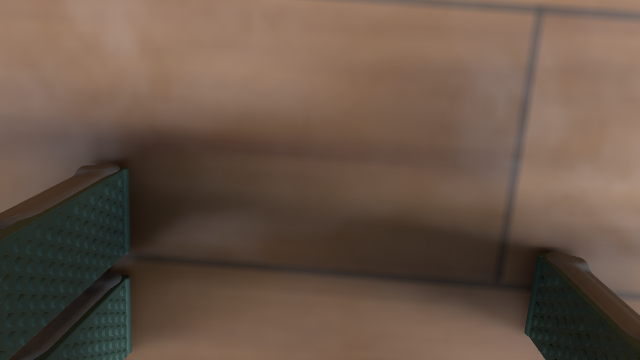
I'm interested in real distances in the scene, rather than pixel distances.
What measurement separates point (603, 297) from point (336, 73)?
0.09m

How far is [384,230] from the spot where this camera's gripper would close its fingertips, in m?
0.03

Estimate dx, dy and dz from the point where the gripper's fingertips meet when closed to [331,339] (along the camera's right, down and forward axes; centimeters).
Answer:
(0.1, 1.7, 1.8)

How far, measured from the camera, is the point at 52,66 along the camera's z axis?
172 millimetres

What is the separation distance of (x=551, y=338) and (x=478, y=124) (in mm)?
62

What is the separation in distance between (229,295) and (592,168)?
0.11 m

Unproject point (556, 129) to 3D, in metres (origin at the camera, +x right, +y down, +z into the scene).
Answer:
(0.066, -0.014, 0.171)

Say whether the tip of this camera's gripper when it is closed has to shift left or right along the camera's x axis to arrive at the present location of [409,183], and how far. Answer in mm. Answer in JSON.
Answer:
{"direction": "right", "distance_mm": 23}

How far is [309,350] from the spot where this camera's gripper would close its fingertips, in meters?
0.03

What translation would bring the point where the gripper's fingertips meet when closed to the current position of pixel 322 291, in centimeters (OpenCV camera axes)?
(-0.2, 0.1, 1.4)

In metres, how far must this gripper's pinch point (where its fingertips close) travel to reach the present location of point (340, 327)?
0.02

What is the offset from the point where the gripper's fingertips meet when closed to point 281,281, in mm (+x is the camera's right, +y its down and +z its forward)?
(-14, -2, 14)

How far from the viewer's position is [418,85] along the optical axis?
16.9 cm

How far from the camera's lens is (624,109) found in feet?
0.55

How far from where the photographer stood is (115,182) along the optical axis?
17.0cm

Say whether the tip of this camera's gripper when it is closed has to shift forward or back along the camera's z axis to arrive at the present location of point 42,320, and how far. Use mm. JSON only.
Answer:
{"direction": "back", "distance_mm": 36}

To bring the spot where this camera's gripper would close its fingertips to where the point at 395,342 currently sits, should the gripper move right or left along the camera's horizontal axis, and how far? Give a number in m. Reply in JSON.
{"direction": "right", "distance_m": 0.021}

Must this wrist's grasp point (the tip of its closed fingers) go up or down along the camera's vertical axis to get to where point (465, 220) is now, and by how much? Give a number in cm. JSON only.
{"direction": "up", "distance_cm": 2.1}

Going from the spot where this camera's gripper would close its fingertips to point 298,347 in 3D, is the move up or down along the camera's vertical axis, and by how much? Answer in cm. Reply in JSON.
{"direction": "down", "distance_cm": 2.0}

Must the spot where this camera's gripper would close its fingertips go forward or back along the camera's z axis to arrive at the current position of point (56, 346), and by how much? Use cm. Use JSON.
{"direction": "back", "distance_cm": 2.7}
